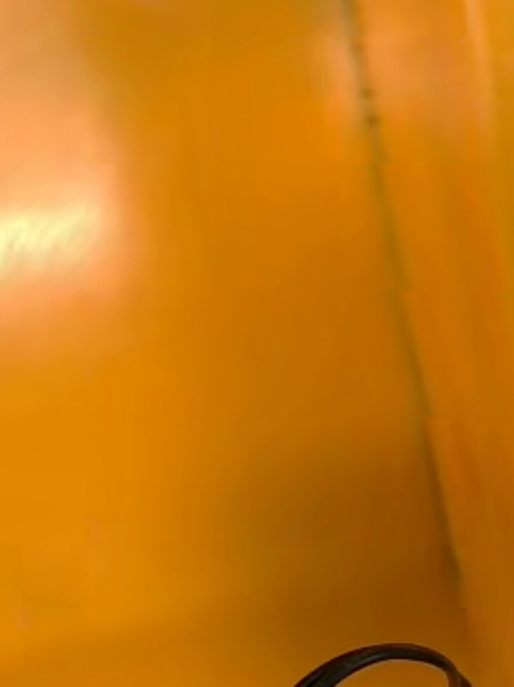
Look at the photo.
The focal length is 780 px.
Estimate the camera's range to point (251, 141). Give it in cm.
19.5
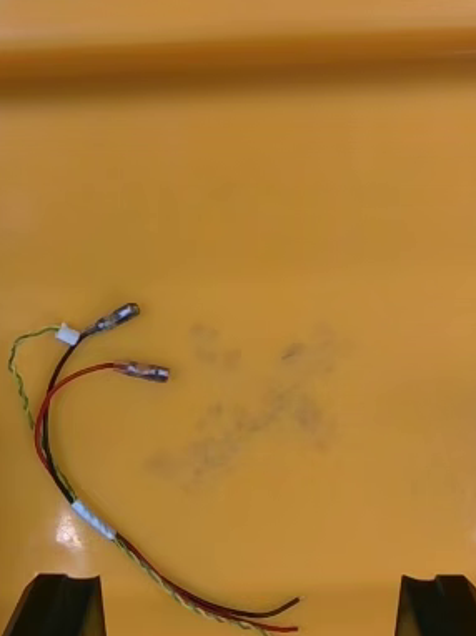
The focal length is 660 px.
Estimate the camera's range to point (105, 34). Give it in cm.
16.7
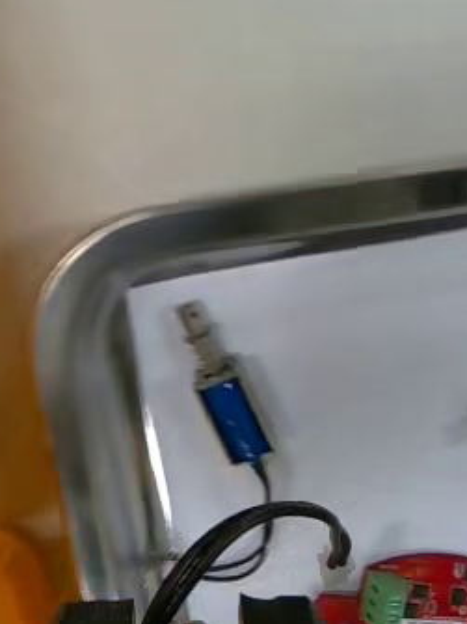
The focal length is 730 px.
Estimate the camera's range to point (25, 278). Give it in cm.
21.1
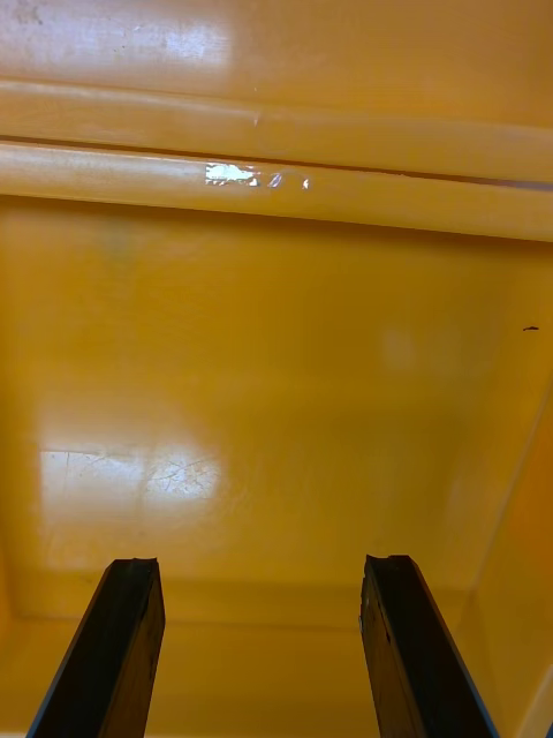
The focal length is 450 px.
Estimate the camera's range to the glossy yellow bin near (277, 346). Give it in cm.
22.5
